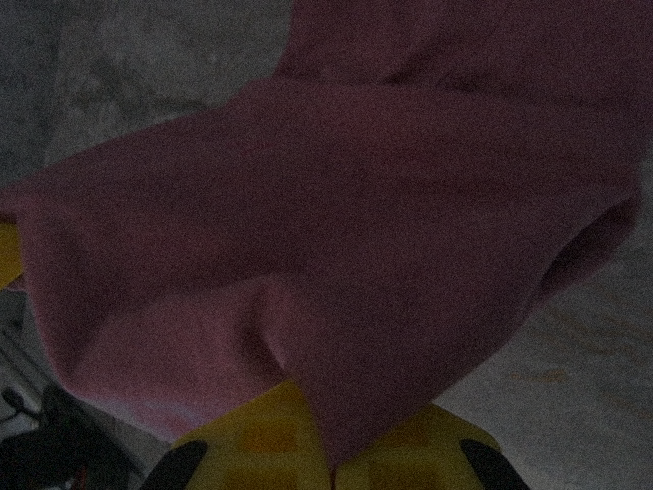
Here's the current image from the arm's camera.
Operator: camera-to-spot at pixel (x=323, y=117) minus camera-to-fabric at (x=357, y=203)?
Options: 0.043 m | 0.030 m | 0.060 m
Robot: 0.030 m
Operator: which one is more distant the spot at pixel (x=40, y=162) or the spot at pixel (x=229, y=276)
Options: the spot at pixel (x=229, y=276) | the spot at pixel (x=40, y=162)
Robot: the spot at pixel (x=40, y=162)
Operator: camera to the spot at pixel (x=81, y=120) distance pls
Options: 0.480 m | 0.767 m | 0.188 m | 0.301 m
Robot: 0.480 m
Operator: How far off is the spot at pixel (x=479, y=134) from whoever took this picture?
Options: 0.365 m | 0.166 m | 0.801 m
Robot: 0.166 m
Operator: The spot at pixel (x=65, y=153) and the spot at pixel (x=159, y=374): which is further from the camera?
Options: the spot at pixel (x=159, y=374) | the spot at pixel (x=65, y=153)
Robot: the spot at pixel (x=65, y=153)
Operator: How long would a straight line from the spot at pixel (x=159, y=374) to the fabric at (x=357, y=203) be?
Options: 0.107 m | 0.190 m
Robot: 0.107 m
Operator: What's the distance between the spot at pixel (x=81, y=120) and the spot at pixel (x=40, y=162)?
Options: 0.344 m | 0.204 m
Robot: 0.204 m
